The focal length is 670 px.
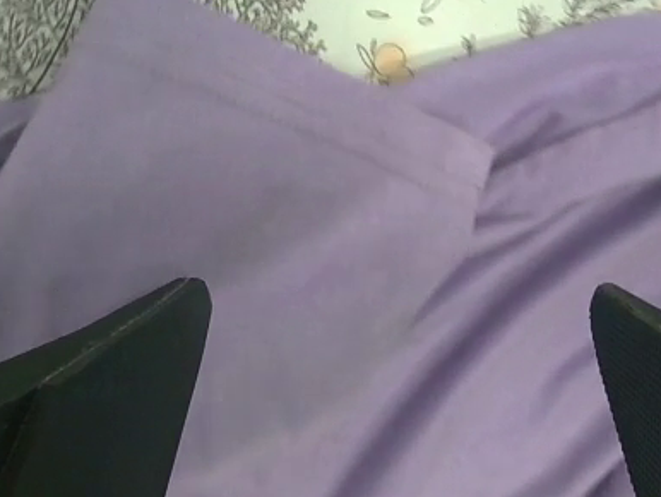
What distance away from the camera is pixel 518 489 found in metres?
0.296

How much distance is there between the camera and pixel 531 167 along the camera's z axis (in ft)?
0.732

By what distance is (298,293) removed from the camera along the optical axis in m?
0.199

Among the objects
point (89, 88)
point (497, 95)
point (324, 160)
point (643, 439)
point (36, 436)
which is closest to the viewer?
point (36, 436)

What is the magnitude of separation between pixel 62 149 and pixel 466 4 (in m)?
0.121

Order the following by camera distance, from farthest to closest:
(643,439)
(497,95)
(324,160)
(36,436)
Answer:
1. (497,95)
2. (324,160)
3. (643,439)
4. (36,436)

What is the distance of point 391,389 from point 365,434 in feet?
0.072

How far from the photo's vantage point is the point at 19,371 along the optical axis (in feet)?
0.320

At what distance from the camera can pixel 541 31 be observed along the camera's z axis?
211 mm

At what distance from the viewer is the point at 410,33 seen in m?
0.197

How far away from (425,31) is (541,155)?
5.9 centimetres

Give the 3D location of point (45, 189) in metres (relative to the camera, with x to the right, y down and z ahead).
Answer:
(-0.068, -0.014, 0.167)

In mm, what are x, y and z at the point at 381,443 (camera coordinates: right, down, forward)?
(20, 75, 264)

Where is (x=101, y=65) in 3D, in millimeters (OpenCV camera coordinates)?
(-54, -43, 163)

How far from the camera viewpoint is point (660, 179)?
22.1 cm

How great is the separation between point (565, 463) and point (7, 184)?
246mm

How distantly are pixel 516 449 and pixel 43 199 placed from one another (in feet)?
0.704

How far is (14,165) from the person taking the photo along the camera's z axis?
0.163 metres

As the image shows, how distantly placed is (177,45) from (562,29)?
12.6 centimetres

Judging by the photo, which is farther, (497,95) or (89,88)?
(497,95)

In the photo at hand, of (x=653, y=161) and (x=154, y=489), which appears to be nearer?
(x=154, y=489)

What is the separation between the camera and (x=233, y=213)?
185 millimetres
